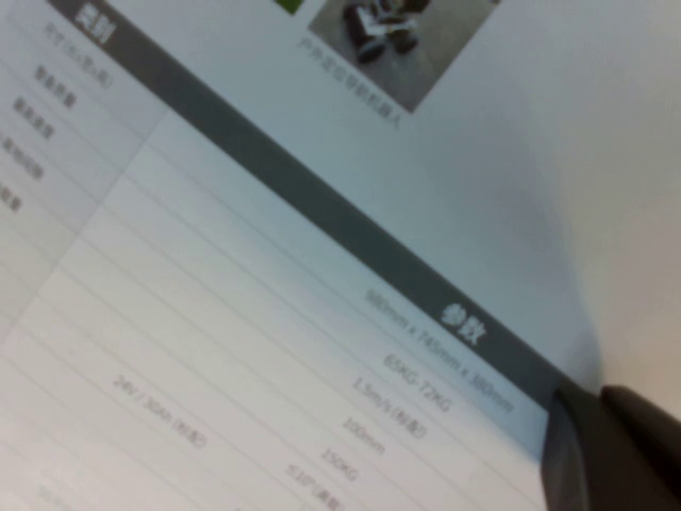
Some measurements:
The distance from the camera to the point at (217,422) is 133 mm.
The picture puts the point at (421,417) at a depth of 131 mm.
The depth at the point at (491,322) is 127 mm.
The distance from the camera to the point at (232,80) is 126 mm.
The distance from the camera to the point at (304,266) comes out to 128 mm.
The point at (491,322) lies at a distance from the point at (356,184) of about 38 mm.
